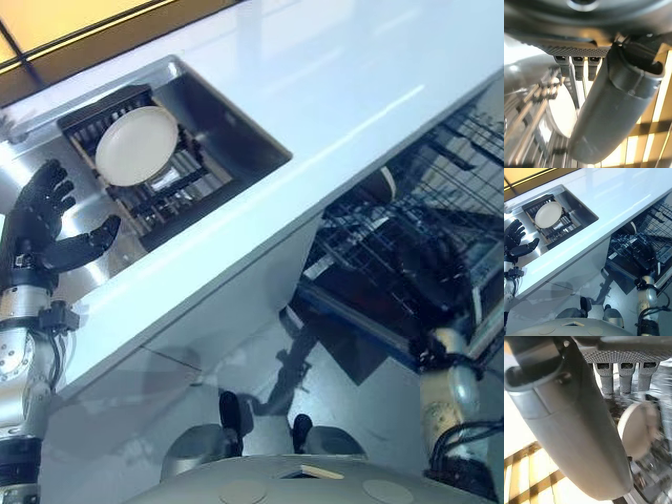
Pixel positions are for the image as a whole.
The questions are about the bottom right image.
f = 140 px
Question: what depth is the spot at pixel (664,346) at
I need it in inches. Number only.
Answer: 2.6

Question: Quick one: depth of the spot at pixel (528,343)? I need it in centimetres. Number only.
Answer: 5.1

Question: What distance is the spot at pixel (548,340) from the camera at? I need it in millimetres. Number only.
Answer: 49

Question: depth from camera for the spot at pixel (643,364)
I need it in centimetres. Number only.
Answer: 13.2

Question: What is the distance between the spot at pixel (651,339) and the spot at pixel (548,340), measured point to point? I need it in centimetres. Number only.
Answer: 4.0

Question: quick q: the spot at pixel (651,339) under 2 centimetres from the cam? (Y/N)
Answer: N.

